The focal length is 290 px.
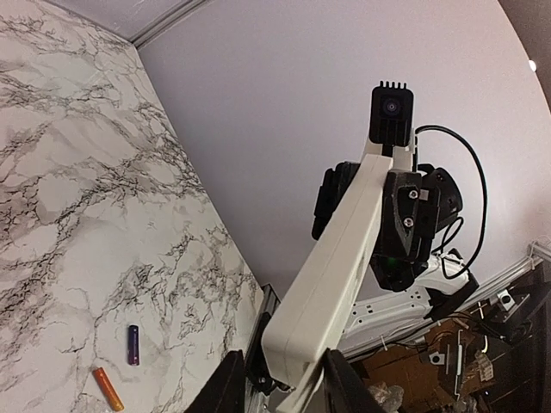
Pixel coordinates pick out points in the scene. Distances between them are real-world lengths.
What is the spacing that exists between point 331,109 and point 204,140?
0.305 metres

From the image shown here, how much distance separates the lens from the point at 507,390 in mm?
2366

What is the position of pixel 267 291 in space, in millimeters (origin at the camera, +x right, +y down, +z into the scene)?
(-33, 191, 691)

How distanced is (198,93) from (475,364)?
3.298m

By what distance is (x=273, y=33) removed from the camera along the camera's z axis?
599mm

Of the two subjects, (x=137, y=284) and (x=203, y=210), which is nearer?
(x=137, y=284)

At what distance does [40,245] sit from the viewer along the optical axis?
0.203 m

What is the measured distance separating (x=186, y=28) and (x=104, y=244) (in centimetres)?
60.2

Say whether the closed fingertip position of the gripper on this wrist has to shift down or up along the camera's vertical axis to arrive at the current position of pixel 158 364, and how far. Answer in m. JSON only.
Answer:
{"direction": "down", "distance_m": 0.116}

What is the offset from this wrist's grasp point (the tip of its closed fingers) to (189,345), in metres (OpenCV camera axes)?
(-0.120, 0.120, 0.247)

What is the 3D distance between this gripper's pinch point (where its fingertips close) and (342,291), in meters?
0.033

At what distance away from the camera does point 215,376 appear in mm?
74

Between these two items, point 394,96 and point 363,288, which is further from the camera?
point 363,288

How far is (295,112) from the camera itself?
63.1cm

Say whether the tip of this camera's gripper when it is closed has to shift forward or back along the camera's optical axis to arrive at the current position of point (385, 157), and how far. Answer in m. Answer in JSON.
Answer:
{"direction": "forward", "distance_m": 0.086}

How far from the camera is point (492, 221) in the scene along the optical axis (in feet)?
2.048

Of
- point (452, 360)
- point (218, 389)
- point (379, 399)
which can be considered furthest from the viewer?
point (379, 399)

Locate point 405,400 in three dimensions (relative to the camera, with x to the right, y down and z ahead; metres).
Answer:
(1.177, 1.781, 2.190)

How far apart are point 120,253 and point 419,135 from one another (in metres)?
0.635

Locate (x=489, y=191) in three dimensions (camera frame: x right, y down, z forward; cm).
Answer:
(53.3, -5.4, 61.1)

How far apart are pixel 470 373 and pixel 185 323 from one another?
10.517ft

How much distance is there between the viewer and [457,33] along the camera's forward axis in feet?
1.765

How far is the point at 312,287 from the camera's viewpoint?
97mm

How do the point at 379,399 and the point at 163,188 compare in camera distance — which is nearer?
the point at 163,188

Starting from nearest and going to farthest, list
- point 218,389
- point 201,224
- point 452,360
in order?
1. point 218,389
2. point 201,224
3. point 452,360

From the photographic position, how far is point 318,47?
0.596m

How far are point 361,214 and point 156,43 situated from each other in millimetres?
758
